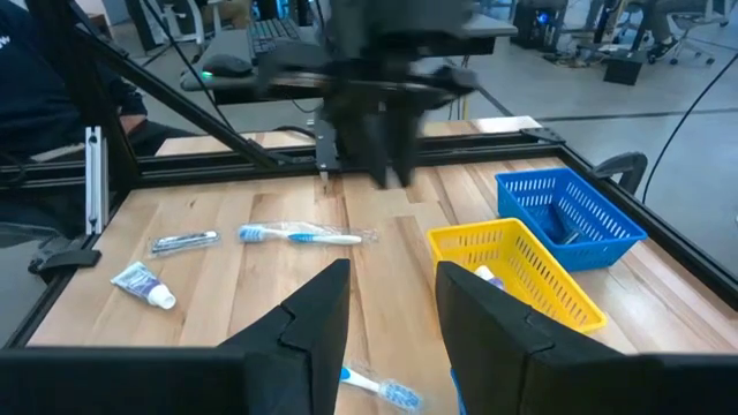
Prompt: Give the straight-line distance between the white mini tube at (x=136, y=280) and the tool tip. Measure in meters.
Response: 0.410 m

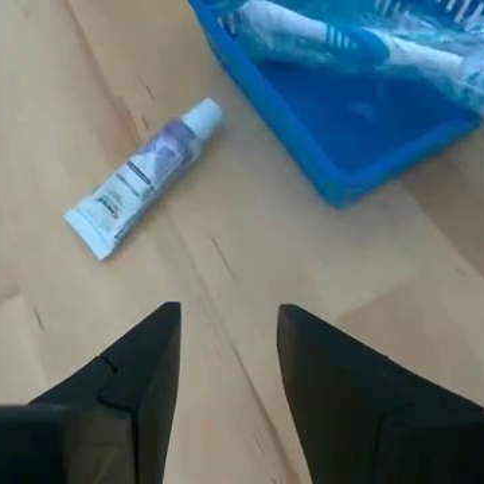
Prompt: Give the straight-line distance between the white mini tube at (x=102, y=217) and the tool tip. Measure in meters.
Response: 0.141 m

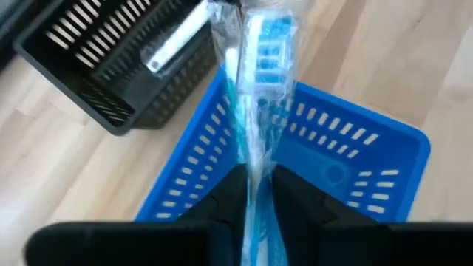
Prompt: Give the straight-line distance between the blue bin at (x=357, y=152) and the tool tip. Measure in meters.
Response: 0.072 m

